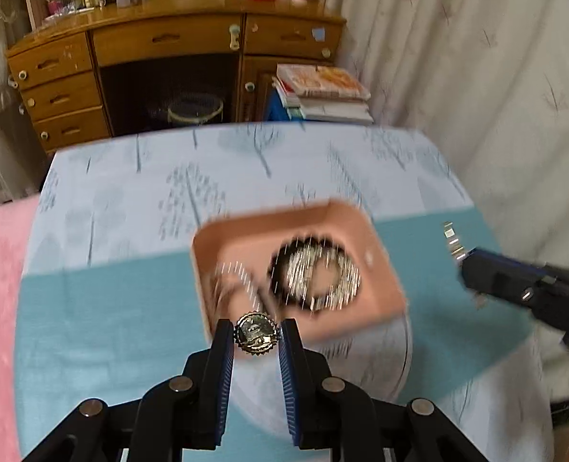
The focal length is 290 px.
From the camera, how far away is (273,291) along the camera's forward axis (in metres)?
0.276

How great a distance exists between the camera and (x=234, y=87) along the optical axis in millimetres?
1007

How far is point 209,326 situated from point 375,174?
323mm

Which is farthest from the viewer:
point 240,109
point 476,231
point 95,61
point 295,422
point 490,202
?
point 240,109

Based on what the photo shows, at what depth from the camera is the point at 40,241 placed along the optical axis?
0.264 m

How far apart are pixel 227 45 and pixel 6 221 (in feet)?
2.702

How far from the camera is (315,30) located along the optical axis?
838mm

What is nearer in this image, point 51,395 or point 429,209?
point 51,395

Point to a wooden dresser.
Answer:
(176,59)

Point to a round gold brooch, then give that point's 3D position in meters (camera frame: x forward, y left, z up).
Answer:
(256, 337), at (0.126, 0.012, -0.048)

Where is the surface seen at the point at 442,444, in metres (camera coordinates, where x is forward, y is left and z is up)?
(0.052, -0.043, -0.052)

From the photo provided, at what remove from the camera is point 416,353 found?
0.273 metres

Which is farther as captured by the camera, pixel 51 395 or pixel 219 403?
pixel 51 395

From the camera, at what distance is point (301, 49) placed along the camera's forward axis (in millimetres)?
892

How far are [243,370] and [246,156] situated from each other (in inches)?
10.76

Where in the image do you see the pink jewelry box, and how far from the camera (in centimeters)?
(389, 282), 27.1 centimeters

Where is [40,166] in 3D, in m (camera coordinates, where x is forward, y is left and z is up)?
(0.954, 1.069, 0.320)

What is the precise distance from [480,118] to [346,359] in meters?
0.541

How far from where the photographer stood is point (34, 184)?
94.2cm

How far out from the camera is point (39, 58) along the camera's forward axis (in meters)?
0.593
